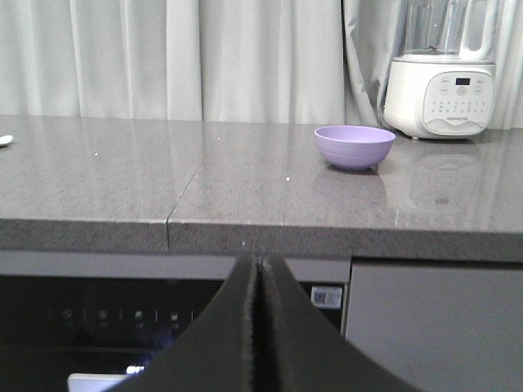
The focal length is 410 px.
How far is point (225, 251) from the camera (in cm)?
49.8
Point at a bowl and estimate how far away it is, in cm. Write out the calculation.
Pixel: (353, 147)
Edge pixels: (318, 146), (389, 149)
Apparent size = √((389 - 318)² + (149 - 146)²) = 71 px
True size ≈ 11.3 cm
Depth = focal length · true size / apparent size = 410 · 11.3 / 71 = 65.3 cm
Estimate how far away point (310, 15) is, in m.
1.012
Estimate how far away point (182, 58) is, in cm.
103.0
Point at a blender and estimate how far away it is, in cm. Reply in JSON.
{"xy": [440, 90], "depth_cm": 83.9}
